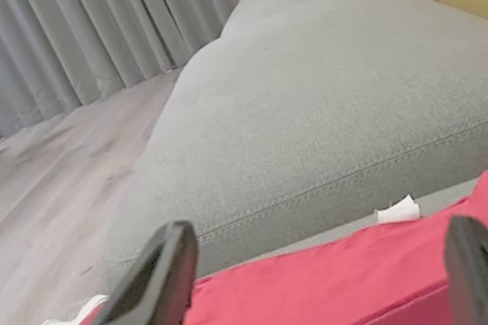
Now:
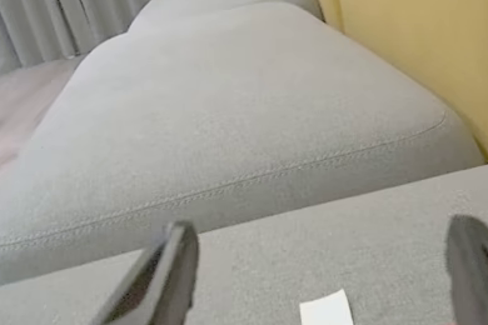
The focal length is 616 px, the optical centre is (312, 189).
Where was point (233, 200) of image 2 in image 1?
[355, 191]
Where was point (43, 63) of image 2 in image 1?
[144, 80]
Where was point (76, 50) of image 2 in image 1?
[173, 64]
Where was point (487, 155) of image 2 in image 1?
out of view
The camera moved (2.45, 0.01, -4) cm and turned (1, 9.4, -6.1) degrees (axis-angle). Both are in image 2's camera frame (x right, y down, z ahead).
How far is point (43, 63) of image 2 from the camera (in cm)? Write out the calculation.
In image 1: (144, 80)
Lens distortion: small
With the camera's turn undone = (144, 80) rotated by (-1, -9.4, 6.1) degrees = (43, 61)
Shift in y = 61 - 63 = -2 px, too small to triangulate
Depth ≈ 360.9 cm
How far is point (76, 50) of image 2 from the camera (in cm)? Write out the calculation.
In image 1: (173, 64)
Lens distortion: small
With the camera's turn undone = (173, 64) rotated by (-1, -9.4, 6.1) degrees = (77, 49)
Shift in x = 77 - 76 = 1 px, too small to triangulate
Depth ≈ 360.0 cm
